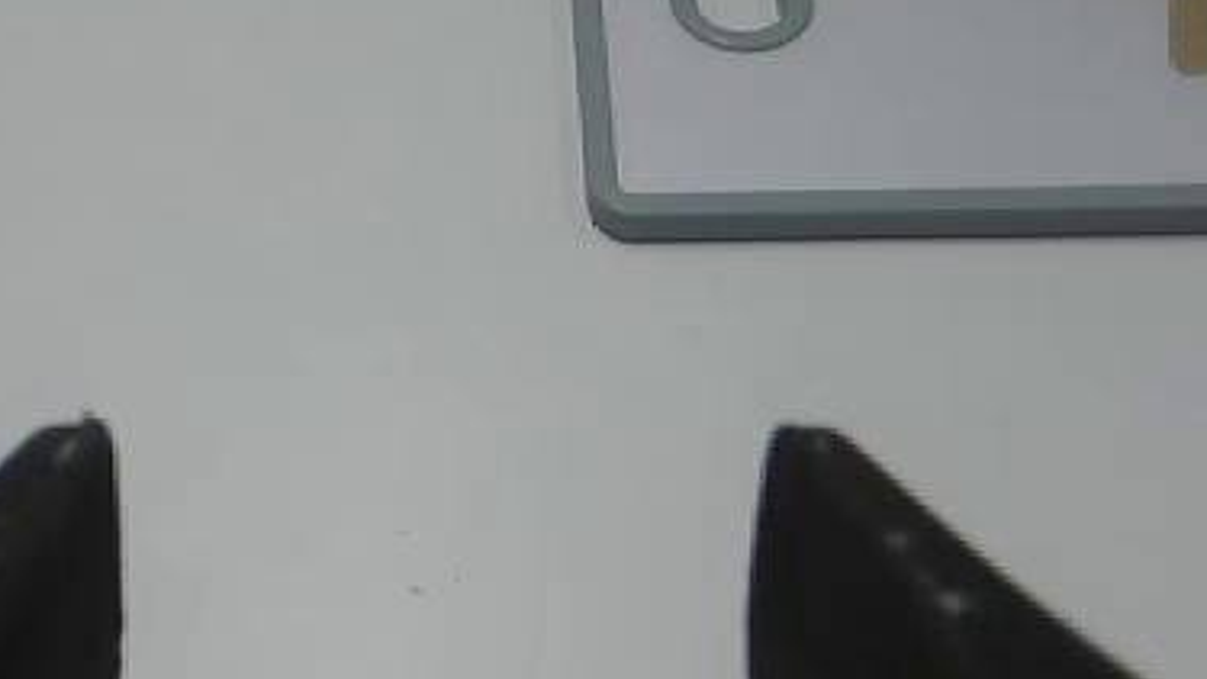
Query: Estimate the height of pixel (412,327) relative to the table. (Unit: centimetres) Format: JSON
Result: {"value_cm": 0.0}
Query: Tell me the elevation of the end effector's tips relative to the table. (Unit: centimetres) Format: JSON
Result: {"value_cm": 21.8}
